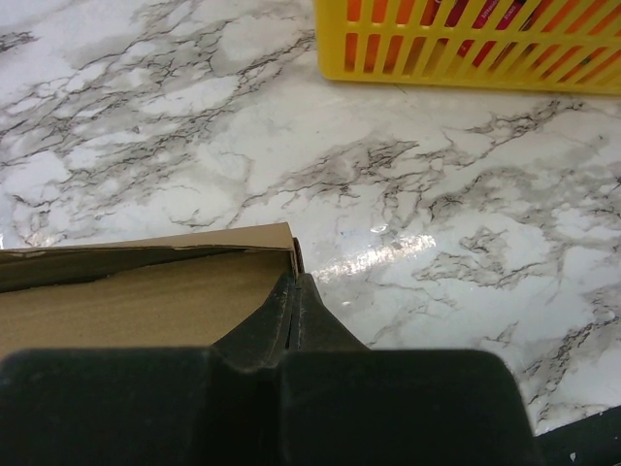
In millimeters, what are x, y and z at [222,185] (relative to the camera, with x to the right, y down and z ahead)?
(-64, -35, 269)

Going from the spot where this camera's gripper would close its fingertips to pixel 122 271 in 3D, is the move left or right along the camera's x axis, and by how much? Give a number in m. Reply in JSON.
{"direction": "left", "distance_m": 0.088}

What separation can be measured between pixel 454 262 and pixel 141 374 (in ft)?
0.829

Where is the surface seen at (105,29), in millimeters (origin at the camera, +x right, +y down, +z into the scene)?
(-167, -165, 302)

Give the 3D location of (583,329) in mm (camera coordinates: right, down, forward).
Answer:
(180, 63, 250)

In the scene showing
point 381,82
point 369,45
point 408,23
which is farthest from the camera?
point 381,82

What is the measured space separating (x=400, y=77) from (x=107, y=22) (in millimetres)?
238

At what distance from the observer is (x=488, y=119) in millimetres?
292

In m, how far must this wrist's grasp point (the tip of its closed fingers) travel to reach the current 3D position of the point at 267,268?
0.036

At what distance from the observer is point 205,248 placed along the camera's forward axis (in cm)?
18.1

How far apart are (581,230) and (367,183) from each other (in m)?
0.157

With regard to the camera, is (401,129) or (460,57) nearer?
(460,57)

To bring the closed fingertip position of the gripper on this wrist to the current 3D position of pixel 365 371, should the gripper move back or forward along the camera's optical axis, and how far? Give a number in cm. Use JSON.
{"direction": "back", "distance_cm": 11.6}

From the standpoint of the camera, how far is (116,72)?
0.292m

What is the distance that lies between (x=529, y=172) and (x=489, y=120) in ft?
0.162

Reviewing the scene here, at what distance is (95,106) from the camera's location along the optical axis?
283 mm

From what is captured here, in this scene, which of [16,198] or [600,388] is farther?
[16,198]

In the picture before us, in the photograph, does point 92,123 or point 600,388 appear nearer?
point 600,388

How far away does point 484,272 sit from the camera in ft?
0.848

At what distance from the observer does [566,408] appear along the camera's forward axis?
0.236 m

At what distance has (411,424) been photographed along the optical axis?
30 mm

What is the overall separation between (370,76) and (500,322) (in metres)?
0.194

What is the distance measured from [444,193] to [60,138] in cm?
28.2

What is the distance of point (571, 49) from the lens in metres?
0.248

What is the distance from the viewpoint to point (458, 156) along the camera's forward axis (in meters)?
0.282

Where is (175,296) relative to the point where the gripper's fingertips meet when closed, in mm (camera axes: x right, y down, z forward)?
(-60, 10, 32)

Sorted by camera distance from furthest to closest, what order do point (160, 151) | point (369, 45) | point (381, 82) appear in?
point (381, 82) > point (160, 151) > point (369, 45)
